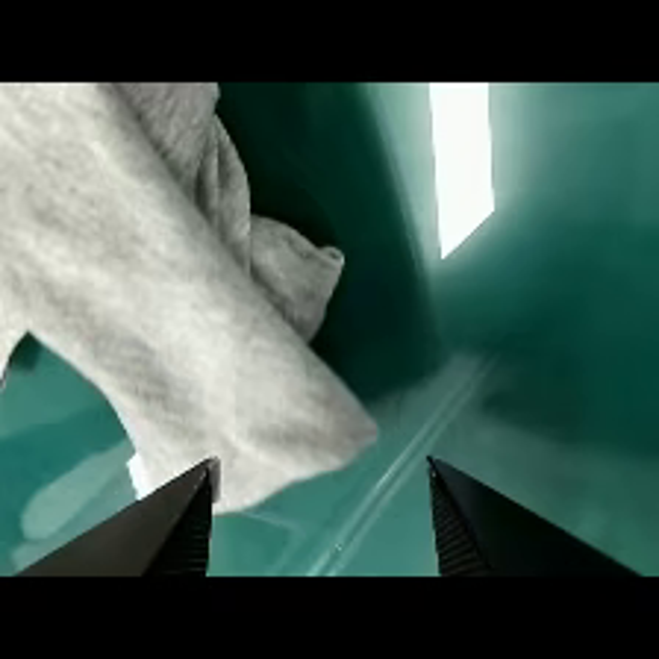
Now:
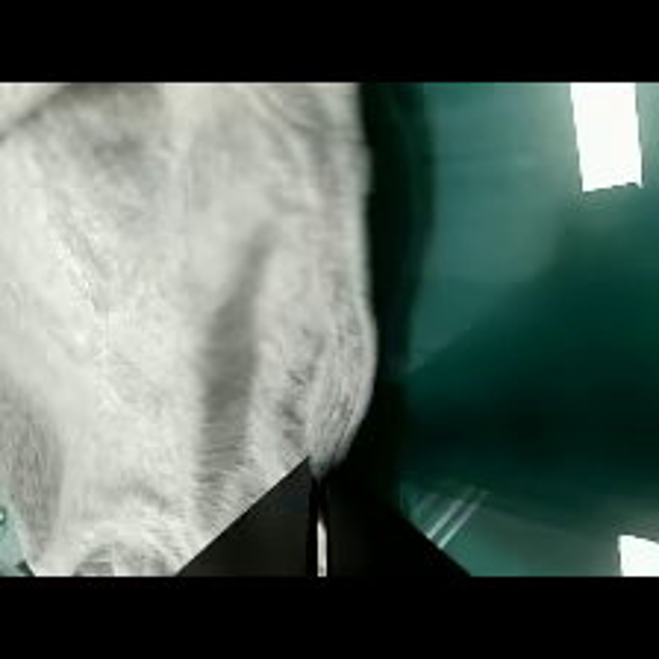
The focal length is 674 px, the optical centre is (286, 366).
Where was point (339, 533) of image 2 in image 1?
on the gripper
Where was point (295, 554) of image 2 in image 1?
on the gripper
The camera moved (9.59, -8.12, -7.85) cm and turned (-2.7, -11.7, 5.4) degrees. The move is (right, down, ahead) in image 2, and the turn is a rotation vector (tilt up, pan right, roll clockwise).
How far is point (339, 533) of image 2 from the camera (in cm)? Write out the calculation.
In image 1: it moves with the camera, so can't triangulate
Estimated depth ≈ 14.7 cm
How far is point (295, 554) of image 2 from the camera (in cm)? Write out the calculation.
In image 1: it moves with the camera, so can't triangulate
Estimated depth ≈ 13.8 cm
